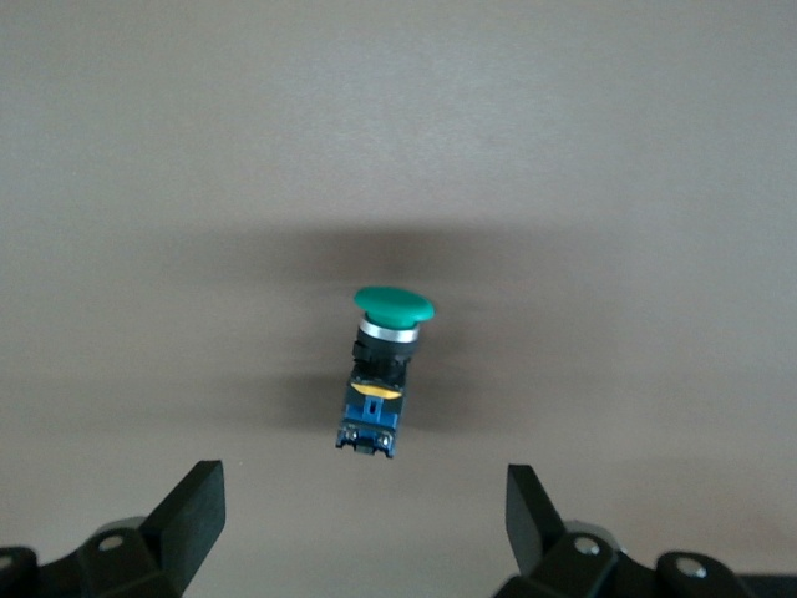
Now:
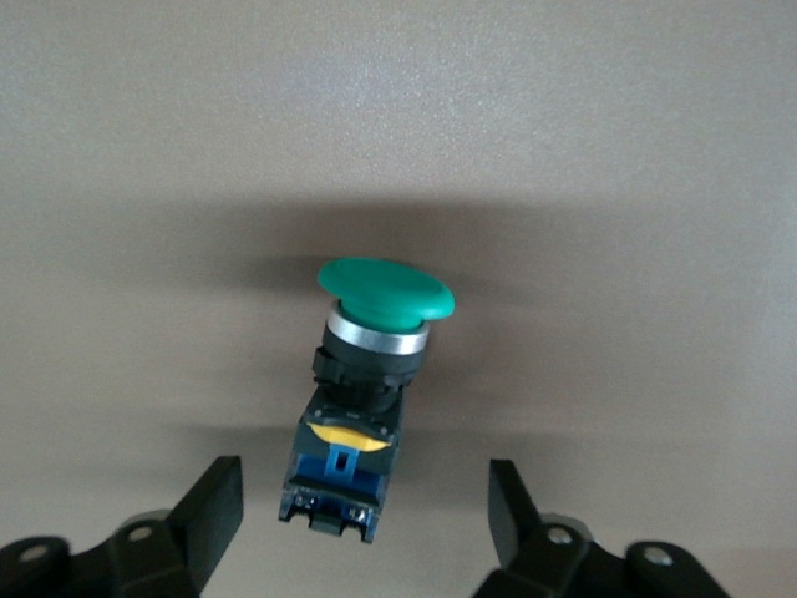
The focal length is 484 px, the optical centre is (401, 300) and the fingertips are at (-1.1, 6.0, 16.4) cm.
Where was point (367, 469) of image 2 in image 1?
[388, 411]
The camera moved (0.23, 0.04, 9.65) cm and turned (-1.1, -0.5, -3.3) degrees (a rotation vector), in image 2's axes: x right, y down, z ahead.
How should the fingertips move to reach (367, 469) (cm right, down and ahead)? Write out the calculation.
Match in image 1: (388, 411)
Lens distortion: small
With the camera's turn undone = (388, 411) rotated by (1.1, 0.5, 3.3) degrees = (386, 400)
Parallax in y = 400 - 469 = -69 px
Pixels from centre = 400 - 300 = 100 px
Depth = (focal length × move down - pixels from centre × move ahead) / parallax = (484 × 0.04 - 100 × 9.65) / (-69) = (19.36 - 965) / (-69) = -945.64 / (-69) = 13.7 cm
Right of the camera = (x - centre x) × depth / focal length = (367 - 401) × 13.7 / 484 = -1.0 cm
Down from the camera = (y - centre y) × depth / focal length = (469 - 300) × 13.7 / 484 = 4.8 cm
From the fingertips = (right, down, depth) - fingertips = (-1.0, 4.8, 13.7) - (-1.1, 6.0, 16.4) = (0.1, -1.2, -2.7) cm
Is that point where the fingertips would close? maybe
